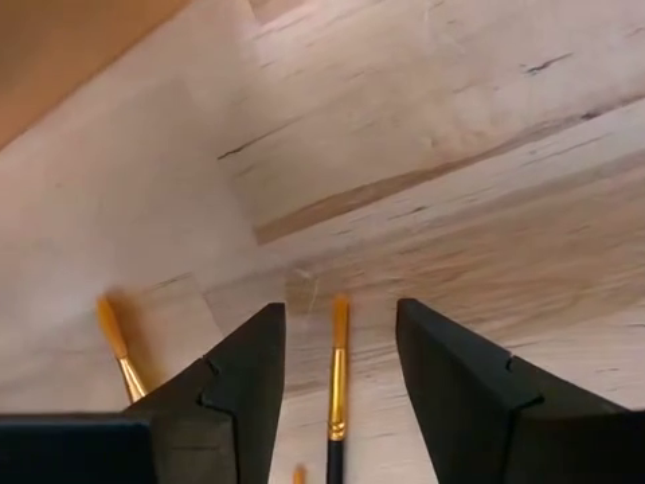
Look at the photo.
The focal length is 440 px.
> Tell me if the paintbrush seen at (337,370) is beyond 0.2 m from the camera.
no
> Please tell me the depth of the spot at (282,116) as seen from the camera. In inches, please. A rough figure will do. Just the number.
3
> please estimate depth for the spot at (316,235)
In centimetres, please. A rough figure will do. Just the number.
9
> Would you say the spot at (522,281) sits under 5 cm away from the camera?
no
